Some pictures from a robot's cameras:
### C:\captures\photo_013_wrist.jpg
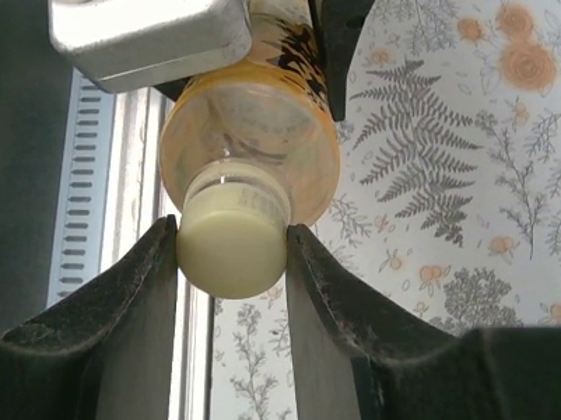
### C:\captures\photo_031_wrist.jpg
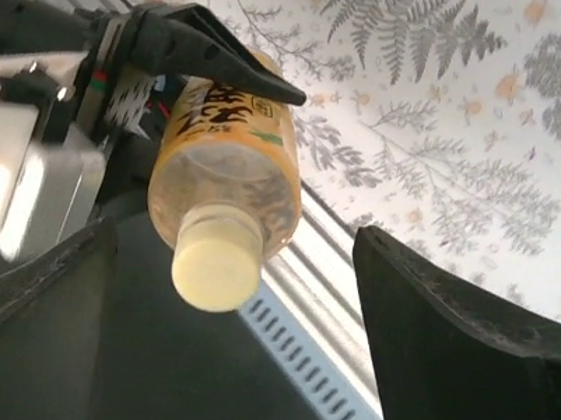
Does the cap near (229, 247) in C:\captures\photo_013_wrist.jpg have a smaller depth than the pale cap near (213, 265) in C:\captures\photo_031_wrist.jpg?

yes

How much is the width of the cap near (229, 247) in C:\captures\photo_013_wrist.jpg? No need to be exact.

3cm

